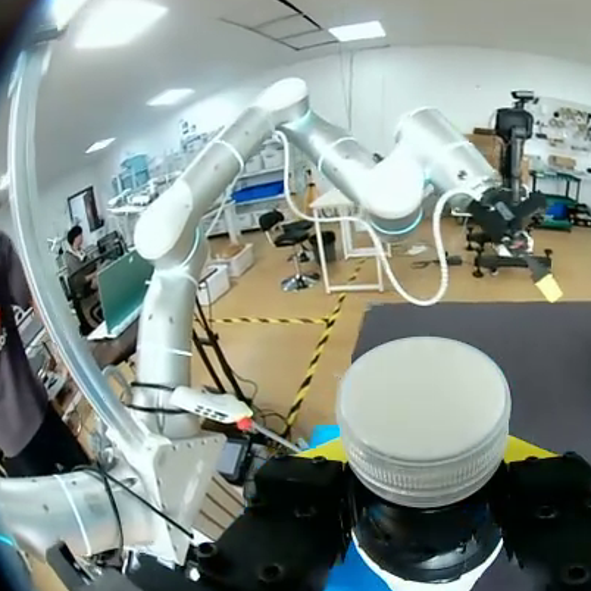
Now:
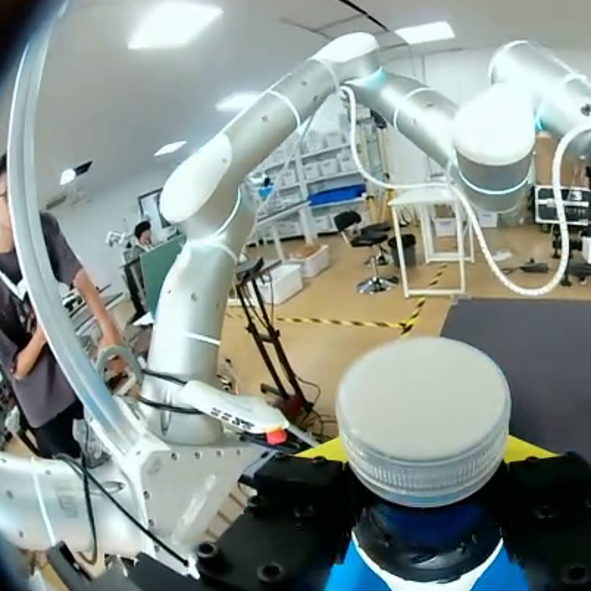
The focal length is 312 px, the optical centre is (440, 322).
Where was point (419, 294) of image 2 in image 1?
[340, 290]
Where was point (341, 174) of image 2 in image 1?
[264, 171]
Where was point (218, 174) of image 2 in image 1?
[183, 218]
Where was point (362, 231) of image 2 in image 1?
[284, 229]
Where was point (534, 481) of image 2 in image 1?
on the gripper
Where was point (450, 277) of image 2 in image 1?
[368, 272]
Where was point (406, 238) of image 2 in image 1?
[326, 235]
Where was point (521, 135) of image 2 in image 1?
[412, 193]
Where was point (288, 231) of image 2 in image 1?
[214, 229]
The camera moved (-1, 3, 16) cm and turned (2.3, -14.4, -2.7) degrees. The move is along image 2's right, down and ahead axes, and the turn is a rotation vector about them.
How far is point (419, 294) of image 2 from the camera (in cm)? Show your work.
Match in image 1: (340, 290)
Lens distortion: small
With the camera's turn undone = (340, 290) rotated by (-2.3, 14.4, 2.7) degrees = (423, 301)
Shift in y = 301 − 294 = 7 px, too small to triangulate
Depth ≈ 233.0 cm
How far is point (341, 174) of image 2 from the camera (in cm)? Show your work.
Match in image 1: (264, 171)
Lens distortion: too large to triangulate
Depth ≈ 383.3 cm
